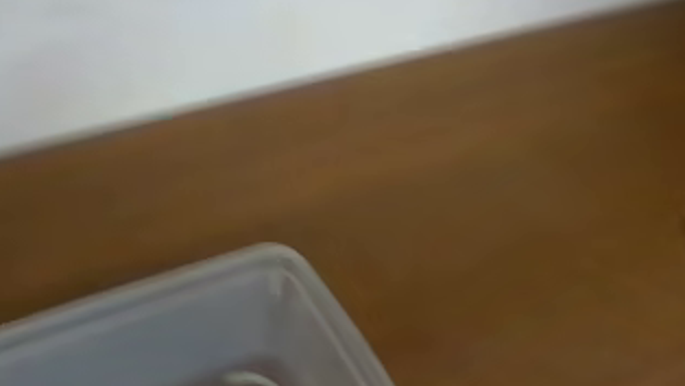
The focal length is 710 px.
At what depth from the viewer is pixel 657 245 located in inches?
22.89

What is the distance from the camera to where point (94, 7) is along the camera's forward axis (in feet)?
1.776

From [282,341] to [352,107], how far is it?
28.6cm

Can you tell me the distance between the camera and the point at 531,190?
614 millimetres

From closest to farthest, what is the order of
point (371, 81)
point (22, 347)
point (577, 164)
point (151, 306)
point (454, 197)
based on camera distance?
point (22, 347), point (151, 306), point (454, 197), point (577, 164), point (371, 81)

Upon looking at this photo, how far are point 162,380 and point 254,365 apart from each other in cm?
6.1

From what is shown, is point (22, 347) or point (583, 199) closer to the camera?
point (22, 347)

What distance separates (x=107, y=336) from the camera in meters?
0.379

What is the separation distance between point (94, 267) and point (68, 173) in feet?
0.345

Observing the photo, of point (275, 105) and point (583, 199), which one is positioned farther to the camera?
point (275, 105)

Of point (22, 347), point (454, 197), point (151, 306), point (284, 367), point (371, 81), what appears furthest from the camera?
point (371, 81)

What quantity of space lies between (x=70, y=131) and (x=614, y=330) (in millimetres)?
465

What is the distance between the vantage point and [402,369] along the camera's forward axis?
474 mm

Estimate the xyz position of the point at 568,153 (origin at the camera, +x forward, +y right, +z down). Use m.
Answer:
(0.656, 0.204, -0.035)

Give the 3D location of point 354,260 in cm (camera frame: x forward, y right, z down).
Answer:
(53.8, 0.8, 5.2)

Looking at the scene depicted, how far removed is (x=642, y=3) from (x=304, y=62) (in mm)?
447

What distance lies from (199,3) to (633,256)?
1.327 feet

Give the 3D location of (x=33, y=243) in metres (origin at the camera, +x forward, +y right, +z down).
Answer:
(0.520, -0.231, 0.038)

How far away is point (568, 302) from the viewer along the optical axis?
53.1cm

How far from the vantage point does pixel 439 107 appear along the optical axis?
686 millimetres

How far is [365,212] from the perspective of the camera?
0.576m

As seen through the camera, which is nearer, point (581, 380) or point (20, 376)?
point (20, 376)

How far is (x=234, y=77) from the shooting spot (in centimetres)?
65.0
